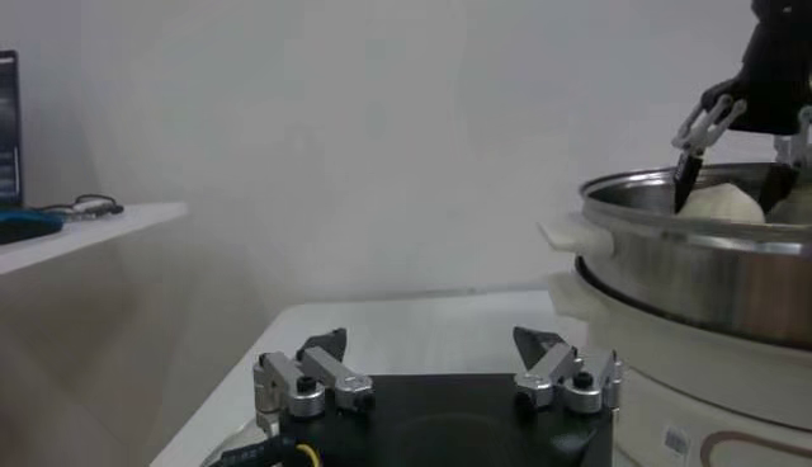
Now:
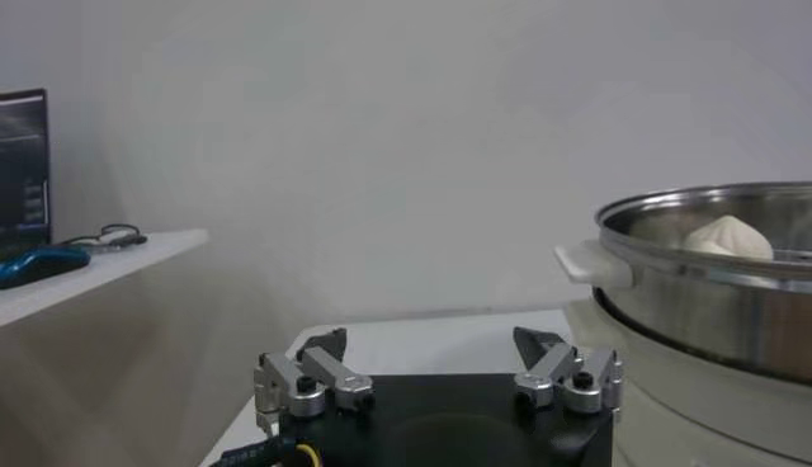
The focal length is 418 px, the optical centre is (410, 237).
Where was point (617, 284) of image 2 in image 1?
[598, 252]
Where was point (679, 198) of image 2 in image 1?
[662, 177]
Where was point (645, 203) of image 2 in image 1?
[629, 180]
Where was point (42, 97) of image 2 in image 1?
[12, 59]
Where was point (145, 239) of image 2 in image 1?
[121, 209]
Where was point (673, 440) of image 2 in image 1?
[648, 407]
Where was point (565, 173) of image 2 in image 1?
[551, 154]
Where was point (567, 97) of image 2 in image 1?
[556, 77]
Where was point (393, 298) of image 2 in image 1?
[377, 278]
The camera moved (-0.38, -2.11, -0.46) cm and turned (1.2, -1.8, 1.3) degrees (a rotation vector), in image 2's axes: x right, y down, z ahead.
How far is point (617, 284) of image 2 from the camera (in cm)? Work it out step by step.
In image 1: (598, 252)
Lens distortion: small
With the camera's turn undone = (598, 252) rotated by (-1.2, 1.8, -1.3) degrees = (615, 257)
Shift in y = 257 - 284 = -27 px
Pixels from centre = 257 - 237 = 20 px
Depth = (focal length * move down - pixels from centre * move ahead) / shift = (418 * (-2.11) - 20 * (-0.46)) / (-27) = (-881.98 - (-9.2)) / (-27) = -872.78 / (-27) = 32.3 cm
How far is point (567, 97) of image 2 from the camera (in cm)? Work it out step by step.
In image 1: (556, 77)
Lens distortion: small
With the camera's turn undone = (556, 77) rotated by (-1.2, 1.8, -1.3) degrees = (566, 82)
Shift in y = 82 - 97 = -15 px
Pixels from centre = 82 - 237 = -155 px
Depth = (focal length * move down - pixels from centre * move ahead) / shift = (418 * (-2.11) - (-155) * (-0.46)) / (-15) = (-881.98 - 71.3) / (-15) = -953.28 / (-15) = 63.6 cm
